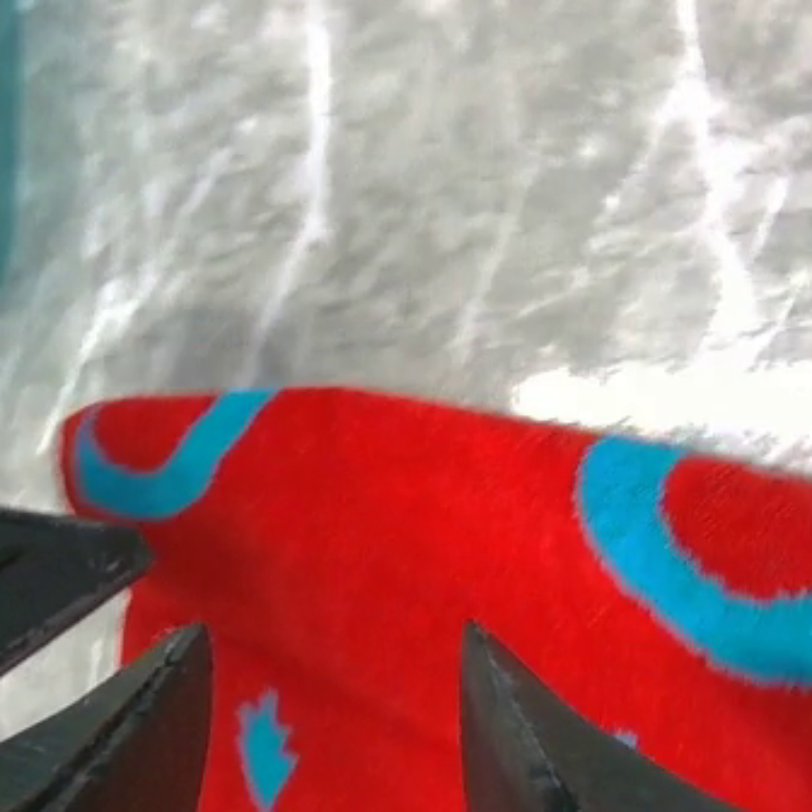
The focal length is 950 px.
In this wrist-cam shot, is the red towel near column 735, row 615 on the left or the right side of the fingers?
right
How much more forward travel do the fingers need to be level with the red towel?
~1.6 cm
